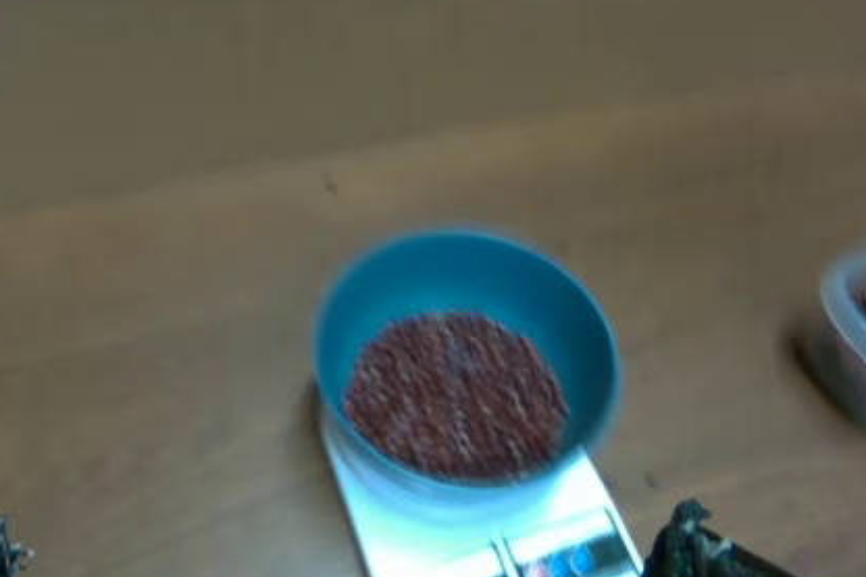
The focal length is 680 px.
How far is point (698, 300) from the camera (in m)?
0.524
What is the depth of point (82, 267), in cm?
53.6
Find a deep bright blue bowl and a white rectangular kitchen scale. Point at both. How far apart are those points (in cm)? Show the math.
Deep bright blue bowl: at (454, 269), depth ≈ 44.0 cm
White rectangular kitchen scale: at (500, 565), depth ≈ 38.8 cm
Gap across the image ≈ 17.4 cm
Depth gap = 44.0 - 38.8 = 5.2 cm
Total distance = sqrt(gap across the image^2 + depth gap^2) = sqrt(17.4^2 + 5.2^2) = 18.2 cm
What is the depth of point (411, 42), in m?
0.563
